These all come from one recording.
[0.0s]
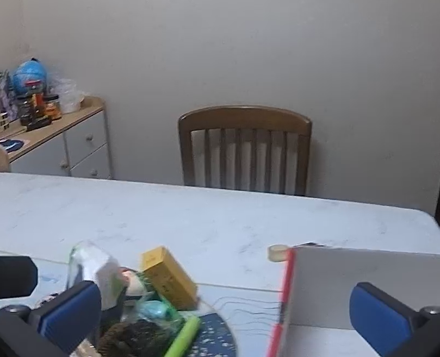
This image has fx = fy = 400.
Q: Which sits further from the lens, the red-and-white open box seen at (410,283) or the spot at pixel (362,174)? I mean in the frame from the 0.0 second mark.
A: the spot at pixel (362,174)
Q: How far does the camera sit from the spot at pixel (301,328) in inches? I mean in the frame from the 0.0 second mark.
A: ~17.4 inches
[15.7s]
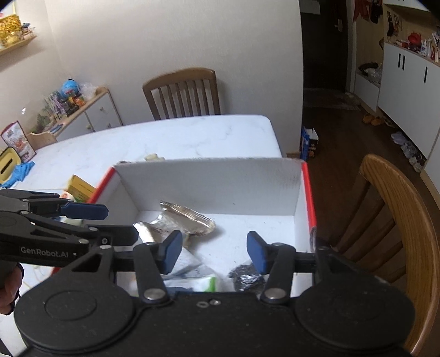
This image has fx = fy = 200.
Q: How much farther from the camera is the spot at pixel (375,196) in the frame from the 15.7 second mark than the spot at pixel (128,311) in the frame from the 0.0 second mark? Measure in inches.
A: 24.2 inches
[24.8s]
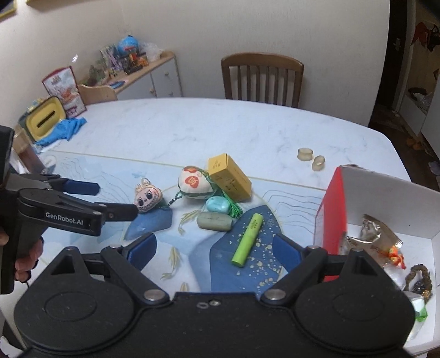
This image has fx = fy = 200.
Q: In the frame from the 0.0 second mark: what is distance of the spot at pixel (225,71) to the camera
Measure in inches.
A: ~54.6 inches
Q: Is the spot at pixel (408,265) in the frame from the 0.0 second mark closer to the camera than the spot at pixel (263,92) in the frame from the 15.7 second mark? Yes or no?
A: yes
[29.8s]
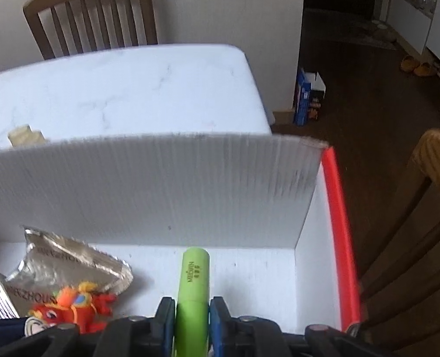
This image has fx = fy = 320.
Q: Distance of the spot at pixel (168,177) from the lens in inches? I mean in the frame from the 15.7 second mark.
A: ~11.5 inches
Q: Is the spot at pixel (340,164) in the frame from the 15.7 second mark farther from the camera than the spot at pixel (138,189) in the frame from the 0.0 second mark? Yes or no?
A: yes
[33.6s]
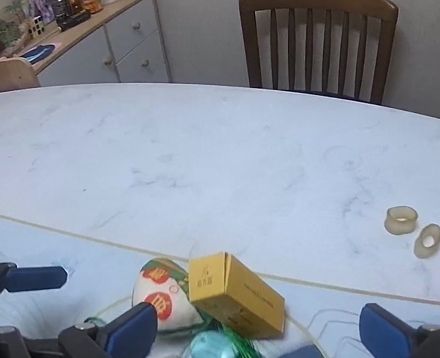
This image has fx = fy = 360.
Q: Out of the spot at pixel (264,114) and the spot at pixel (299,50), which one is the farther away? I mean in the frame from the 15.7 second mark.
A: the spot at pixel (264,114)
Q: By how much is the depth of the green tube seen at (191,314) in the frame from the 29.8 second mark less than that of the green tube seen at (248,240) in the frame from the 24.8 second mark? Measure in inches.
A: 5.6 inches
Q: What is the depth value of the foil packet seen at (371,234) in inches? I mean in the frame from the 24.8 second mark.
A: ~8.7 inches
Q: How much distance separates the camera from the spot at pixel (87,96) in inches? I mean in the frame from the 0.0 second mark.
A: ~59.5 inches
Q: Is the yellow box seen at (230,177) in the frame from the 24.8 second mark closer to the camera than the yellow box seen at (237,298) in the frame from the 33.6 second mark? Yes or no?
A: no
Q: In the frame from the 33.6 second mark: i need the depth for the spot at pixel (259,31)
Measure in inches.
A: ~41.9 inches
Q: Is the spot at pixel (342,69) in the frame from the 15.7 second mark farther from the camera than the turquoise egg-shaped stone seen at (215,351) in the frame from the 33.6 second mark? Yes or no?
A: yes
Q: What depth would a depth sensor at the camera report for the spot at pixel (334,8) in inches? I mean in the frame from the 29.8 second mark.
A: ~94.7 inches
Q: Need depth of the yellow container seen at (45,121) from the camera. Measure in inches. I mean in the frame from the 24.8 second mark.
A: ~22.1 inches
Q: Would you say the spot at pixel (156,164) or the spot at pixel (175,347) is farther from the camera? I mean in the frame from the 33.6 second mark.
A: the spot at pixel (156,164)
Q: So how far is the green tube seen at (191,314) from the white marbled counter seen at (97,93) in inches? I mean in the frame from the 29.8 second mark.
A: ~14.1 inches
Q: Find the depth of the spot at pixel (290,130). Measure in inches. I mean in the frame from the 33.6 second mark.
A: ~17.8 inches
